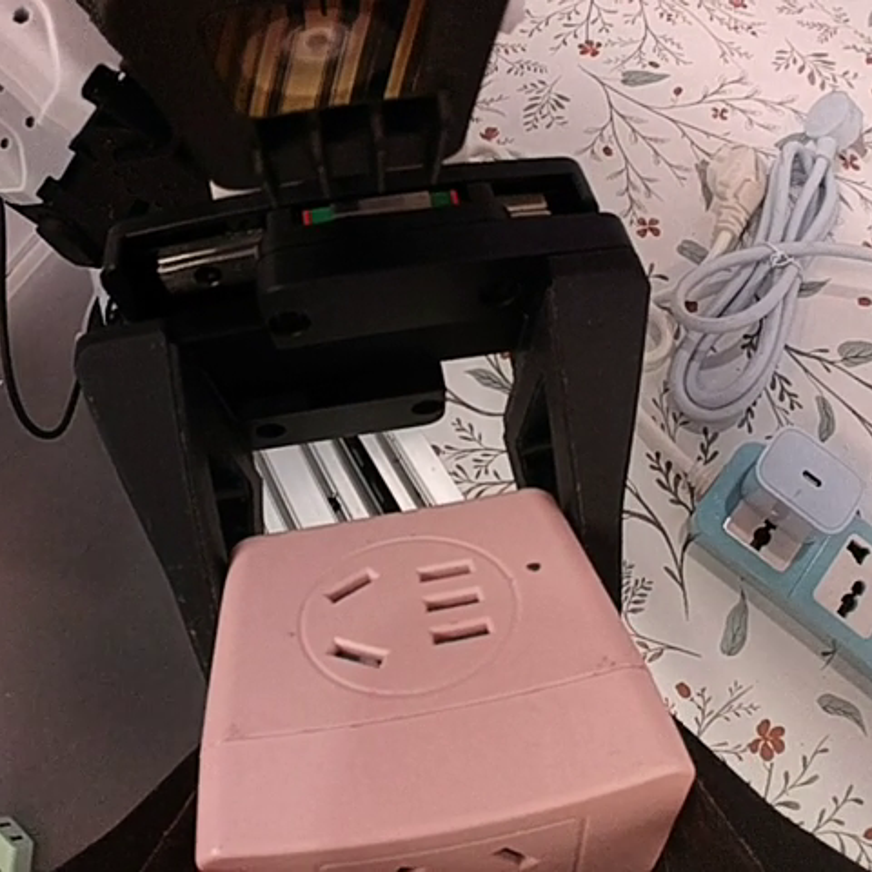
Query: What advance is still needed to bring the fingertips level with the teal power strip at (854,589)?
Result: About 4.1 inches.
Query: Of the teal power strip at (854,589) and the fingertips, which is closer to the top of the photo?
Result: The teal power strip at (854,589).
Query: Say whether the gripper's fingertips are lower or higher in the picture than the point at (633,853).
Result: Higher.
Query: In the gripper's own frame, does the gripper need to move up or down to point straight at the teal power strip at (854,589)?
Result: Down.
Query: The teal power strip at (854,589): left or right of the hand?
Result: Right.
